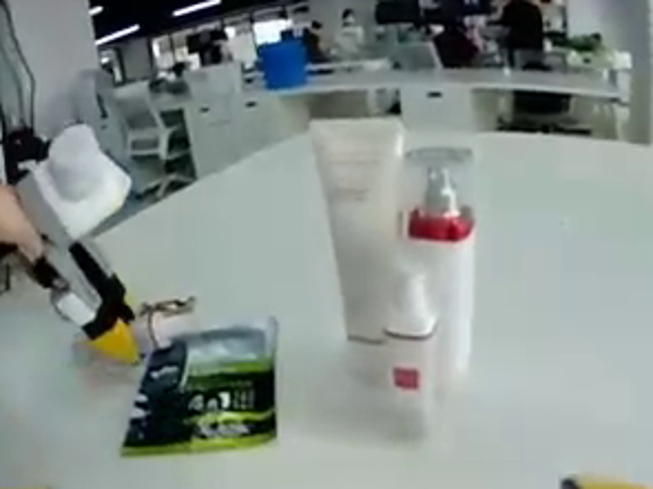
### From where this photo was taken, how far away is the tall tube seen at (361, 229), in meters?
Approximately 0.288 meters.

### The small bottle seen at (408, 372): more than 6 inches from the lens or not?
Yes

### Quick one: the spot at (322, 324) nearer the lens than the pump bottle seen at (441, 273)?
No

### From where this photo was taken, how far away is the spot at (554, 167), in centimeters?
It's about 77.3 centimeters away.

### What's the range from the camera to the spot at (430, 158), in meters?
About 0.259 meters from the camera.

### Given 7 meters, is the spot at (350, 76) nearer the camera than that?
Yes

